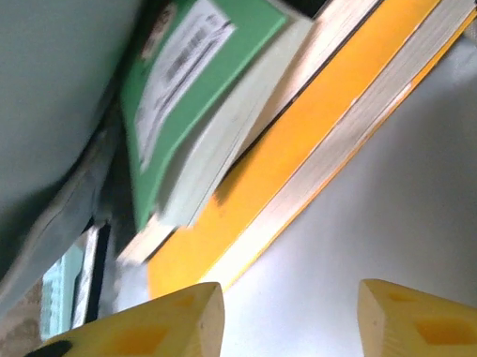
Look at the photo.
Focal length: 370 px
Numbering the items starting from the image's right edge, which gets number 1, the green book seen at (199, 74) or the orange book seen at (330, 121)?

The orange book.

Which of the orange book seen at (330, 121) or the green book seen at (199, 74) could be slid right, as the camera sees it, without getting any closer to the other?

The orange book.

